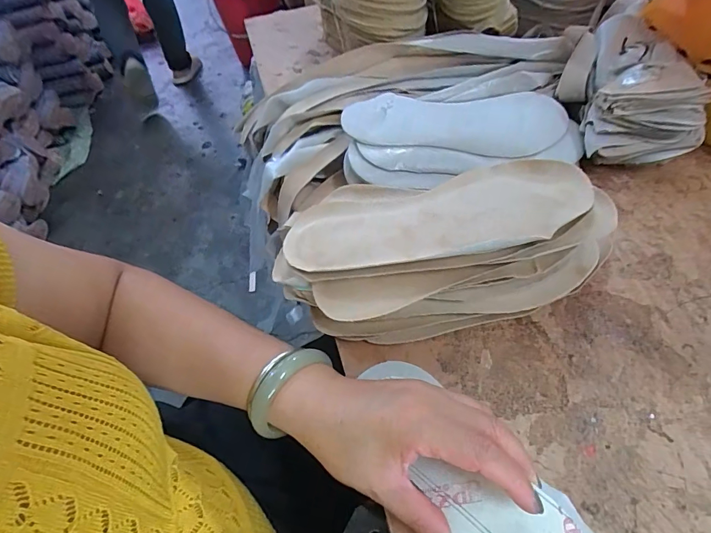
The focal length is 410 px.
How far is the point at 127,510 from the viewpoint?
0.196 metres

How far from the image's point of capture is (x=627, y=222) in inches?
14.97

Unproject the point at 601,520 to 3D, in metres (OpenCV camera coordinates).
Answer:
(0.156, 0.161, 0.232)

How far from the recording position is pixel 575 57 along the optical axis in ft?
1.503

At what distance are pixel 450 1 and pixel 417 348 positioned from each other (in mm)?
440

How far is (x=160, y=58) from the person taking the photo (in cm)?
249.1

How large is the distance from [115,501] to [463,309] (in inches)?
9.56

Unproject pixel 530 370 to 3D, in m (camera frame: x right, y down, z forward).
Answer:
(0.137, 0.082, 0.300)

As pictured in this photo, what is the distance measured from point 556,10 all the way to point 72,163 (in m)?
1.979

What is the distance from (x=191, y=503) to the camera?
10.26 inches

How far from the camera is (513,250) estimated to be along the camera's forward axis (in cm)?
29.0

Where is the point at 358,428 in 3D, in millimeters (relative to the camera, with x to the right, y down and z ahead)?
(3, 96, 232)

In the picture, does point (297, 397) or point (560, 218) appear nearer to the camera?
point (297, 397)

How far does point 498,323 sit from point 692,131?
27.8cm

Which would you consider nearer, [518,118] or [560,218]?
[560,218]

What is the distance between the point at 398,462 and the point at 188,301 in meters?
0.214

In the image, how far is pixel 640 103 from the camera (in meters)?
0.375

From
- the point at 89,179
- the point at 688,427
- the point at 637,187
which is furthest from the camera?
the point at 89,179

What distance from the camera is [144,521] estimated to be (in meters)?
0.203

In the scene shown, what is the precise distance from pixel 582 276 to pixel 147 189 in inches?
71.03

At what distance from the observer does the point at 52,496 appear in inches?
6.66

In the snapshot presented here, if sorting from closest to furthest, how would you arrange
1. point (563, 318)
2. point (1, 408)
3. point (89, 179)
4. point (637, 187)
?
point (1, 408) < point (563, 318) < point (637, 187) < point (89, 179)

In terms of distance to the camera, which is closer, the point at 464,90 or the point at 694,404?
the point at 694,404
